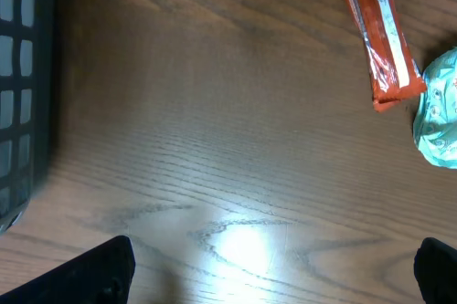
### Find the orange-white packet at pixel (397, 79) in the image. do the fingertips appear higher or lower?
The fingertips are lower in the image.

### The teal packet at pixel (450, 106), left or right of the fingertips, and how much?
To be in line with the teal packet at pixel (450, 106), the fingertips should slide 166 mm right.

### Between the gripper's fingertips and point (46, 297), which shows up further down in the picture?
Point (46, 297) is further down in the picture.

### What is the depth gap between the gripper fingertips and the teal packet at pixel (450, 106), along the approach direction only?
The remaining forward travel before the fingers are even with the teal packet at pixel (450, 106) is 195 mm.

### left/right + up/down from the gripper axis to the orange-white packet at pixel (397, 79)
To line the gripper up with the orange-white packet at pixel (397, 79), it should move 115 mm right and 10 mm up.

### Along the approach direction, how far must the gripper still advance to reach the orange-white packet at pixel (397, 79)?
The remaining forward travel before the fingers are even with the orange-white packet at pixel (397, 79) is 203 mm.

